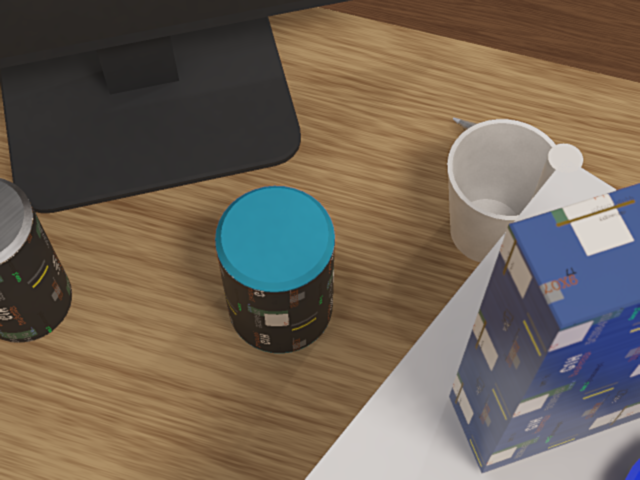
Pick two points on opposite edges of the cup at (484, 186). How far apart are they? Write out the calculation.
True size ≈ 10.2 cm
Opposite edges: (458, 248), (514, 121)
Size in the image = √((514 − 458)² + (248 − 121)²) = 139 px
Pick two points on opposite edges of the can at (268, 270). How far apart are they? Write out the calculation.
True size ≈ 7.0 cm
Opposite edges: (220, 270), (333, 270)
Size in the image = 333 − 220 = 113 px
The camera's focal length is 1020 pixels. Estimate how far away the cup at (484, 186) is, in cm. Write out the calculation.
Depth = focal length × true size / size in the image = 1020 × 10.2 / 139 = 74.8 cm
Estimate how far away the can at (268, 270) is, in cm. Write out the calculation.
Depth = focal length × true size / size in the image = 1020 × 7.0 / 113 = 63.2 cm
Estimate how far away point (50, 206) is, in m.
0.749
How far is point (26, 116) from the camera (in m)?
0.785
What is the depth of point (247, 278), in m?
0.611
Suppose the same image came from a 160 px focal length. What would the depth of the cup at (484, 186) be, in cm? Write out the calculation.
Depth = focal length × true size / size in the image = 160 × 10.2 / 139 = 11.7 cm
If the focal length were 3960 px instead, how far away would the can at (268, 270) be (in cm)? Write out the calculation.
Depth = focal length × true size / size in the image = 3960 × 7.0 / 113 = 245.3 cm
